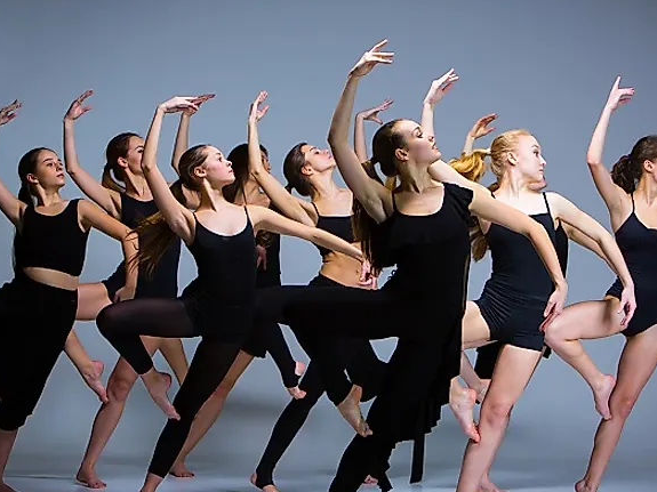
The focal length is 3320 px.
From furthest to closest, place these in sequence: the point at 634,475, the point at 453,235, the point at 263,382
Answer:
the point at 263,382, the point at 634,475, the point at 453,235

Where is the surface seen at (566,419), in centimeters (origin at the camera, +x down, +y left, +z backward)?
(103, -142, -1975)

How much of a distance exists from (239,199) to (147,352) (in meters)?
0.89

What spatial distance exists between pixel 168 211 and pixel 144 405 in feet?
18.7

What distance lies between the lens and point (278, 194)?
15752mm

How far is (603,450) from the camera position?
1501 cm

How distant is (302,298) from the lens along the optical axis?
13765mm

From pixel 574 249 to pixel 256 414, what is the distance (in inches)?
121

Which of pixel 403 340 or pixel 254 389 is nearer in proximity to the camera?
pixel 403 340

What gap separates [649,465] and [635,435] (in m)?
1.52

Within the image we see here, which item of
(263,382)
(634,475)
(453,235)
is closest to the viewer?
(453,235)

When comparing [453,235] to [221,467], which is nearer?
[453,235]

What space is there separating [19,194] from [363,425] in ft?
9.87

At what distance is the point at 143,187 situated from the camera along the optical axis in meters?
17.1

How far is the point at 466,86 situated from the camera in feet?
68.7

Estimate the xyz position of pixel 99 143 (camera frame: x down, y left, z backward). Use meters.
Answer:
(-0.65, 1.44, -20.85)

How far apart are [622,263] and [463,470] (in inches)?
44.7

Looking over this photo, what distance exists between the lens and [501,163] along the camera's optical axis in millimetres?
14773

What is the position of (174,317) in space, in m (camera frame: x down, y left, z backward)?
(0.32, 0.68, -14.72)

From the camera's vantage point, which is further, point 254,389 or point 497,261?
point 254,389

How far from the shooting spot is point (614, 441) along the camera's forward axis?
49.3 feet

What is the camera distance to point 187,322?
48.2ft

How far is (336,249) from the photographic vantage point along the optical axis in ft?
47.7
